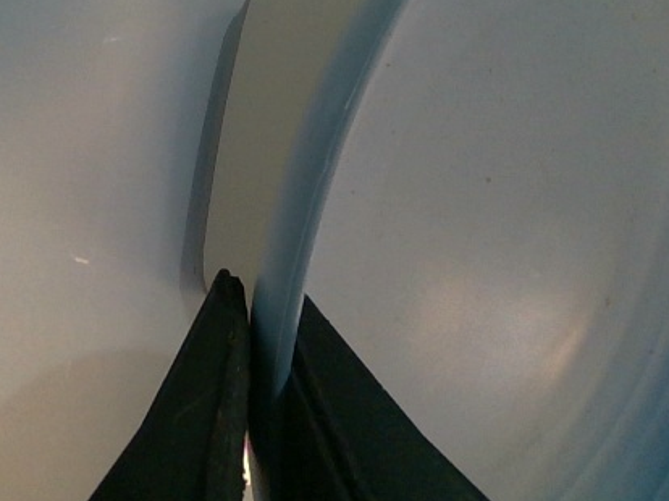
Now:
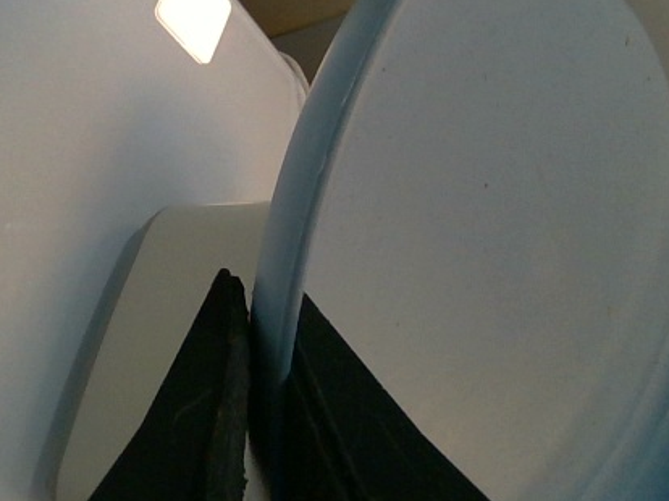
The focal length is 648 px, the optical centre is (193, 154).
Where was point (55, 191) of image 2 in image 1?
out of view
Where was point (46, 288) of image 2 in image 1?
[153, 87]
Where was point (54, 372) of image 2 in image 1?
[179, 167]
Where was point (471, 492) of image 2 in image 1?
on the gripper
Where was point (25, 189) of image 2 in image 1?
out of view
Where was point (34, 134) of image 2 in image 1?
out of view
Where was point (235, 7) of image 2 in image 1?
out of view
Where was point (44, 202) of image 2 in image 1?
out of view
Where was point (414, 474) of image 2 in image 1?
on the gripper
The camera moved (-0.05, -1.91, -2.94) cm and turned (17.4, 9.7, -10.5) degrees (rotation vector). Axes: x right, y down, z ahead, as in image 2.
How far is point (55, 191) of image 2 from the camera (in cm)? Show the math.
In image 1: out of view, so can't triangulate
Depth by eye ≈ 46.6 cm
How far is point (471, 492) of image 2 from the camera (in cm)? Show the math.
In image 1: it moves with the camera, so can't triangulate
Depth by eye ≈ 6.1 cm
